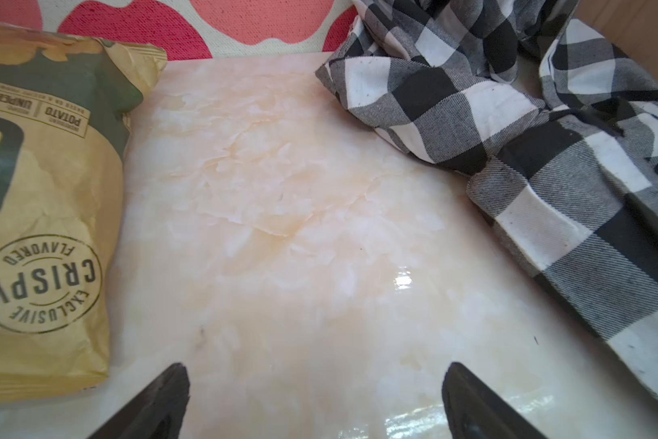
> Please find the distance between the chips bag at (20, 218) and the gripper's fingertips. [mm] Digits only.
160
> How far must I translate sideways so my jaws align with the crumpled checked shirt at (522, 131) (mm)?
131 right
> In the direction the fingers point, how far is the crumpled checked shirt ahead of the jaws (mm)? Digits only.
119
> Which one, up or down in the camera frame, makes the tool point straight at the crumpled checked shirt?
up
